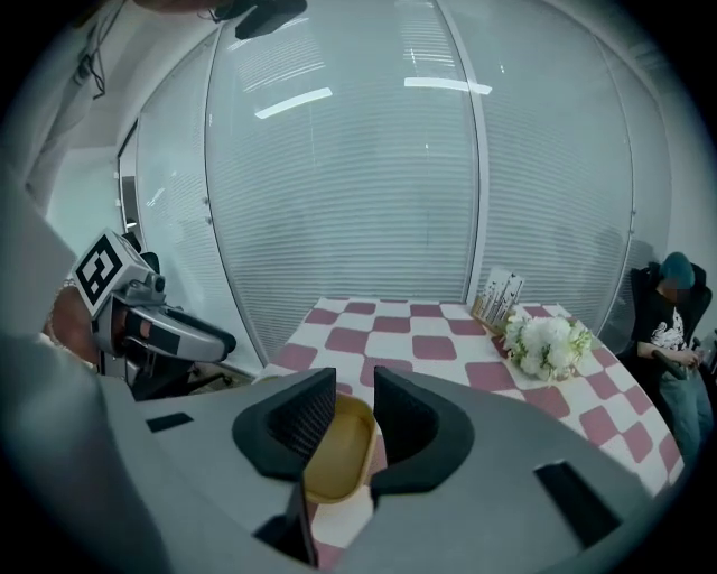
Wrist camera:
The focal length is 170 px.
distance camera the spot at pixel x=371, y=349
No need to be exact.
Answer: approximately 317 mm
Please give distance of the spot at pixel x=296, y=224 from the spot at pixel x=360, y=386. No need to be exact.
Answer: approximately 566 mm
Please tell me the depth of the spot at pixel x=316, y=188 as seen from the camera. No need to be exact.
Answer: approximately 529 mm
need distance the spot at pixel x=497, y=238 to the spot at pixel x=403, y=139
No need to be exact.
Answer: approximately 436 mm
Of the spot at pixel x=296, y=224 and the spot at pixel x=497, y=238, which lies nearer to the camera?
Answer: the spot at pixel x=497, y=238
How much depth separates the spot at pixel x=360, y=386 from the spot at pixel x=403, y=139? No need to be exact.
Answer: approximately 176 mm
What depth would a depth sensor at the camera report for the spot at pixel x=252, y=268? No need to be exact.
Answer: approximately 704 mm
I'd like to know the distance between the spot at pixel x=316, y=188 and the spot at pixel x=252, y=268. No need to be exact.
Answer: approximately 462 mm
